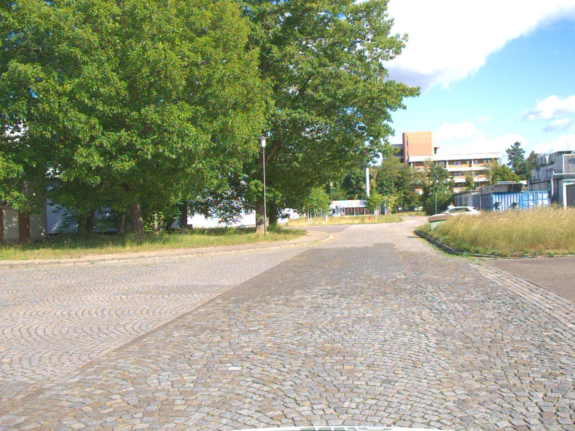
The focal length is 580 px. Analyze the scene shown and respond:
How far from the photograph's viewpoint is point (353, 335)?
6.97 meters

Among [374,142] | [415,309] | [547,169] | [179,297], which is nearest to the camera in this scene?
[415,309]

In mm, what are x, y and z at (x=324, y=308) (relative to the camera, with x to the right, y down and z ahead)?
(584, 1383, 9063)

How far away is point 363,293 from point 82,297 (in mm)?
5523

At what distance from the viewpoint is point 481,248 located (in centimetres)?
1938

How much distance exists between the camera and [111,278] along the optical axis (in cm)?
1548

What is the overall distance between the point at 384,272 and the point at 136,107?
12.0 metres

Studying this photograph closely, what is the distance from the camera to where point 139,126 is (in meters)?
21.3

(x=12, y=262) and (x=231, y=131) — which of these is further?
(x=231, y=131)

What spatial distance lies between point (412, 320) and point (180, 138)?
51.2ft

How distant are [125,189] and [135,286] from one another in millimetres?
14305

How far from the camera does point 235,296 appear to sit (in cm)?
1093

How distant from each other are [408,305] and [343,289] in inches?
90.2

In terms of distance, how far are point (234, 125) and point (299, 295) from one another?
14.5m

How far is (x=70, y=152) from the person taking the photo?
24581mm

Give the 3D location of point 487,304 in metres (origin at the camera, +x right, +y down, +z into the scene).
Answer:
(3.18, 1.34, 9.11)

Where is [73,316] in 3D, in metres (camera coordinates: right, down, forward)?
(-3.37, 1.53, 9.36)

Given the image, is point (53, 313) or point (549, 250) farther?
point (549, 250)

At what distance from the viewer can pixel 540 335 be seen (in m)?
6.75

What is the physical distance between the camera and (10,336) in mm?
7946

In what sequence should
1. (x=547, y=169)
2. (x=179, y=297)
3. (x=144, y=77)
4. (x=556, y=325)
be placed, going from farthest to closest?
(x=547, y=169) > (x=144, y=77) > (x=179, y=297) > (x=556, y=325)

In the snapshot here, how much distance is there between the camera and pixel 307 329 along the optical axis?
7.48 meters
